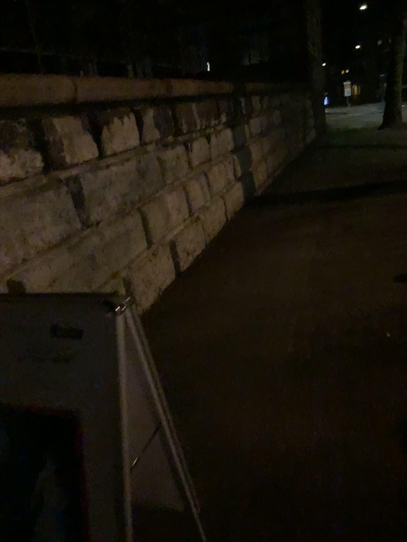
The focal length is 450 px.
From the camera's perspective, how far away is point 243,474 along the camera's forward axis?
2.00 meters

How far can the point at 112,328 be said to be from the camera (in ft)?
3.35

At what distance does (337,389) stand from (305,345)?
0.55 metres

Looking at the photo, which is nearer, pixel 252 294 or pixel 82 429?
pixel 82 429

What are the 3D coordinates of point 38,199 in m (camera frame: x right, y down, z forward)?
(-1.01, -0.41, 2.79)

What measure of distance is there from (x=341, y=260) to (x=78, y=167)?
2717 mm

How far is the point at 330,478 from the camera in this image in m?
1.93

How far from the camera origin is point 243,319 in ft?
11.7

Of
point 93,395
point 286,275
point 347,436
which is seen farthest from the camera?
point 286,275

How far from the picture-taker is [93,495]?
104cm

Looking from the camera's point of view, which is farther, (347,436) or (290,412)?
(290,412)

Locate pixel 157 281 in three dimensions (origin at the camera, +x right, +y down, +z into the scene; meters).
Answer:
(-0.43, 0.16, 4.25)

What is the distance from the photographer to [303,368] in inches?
109

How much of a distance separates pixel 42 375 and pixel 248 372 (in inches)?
75.1

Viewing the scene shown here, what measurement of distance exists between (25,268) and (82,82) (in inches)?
55.7

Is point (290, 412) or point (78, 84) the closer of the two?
point (290, 412)

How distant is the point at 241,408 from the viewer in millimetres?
2455

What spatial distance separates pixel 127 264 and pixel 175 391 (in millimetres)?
1353

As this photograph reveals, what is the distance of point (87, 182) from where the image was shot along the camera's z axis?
10.9 feet

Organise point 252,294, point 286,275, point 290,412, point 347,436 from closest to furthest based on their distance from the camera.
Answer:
point 347,436, point 290,412, point 252,294, point 286,275

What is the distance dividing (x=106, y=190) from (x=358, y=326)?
7.06 feet

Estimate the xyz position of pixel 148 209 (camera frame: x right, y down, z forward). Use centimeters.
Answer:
(-51, -52, 423)

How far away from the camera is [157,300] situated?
4.12 metres
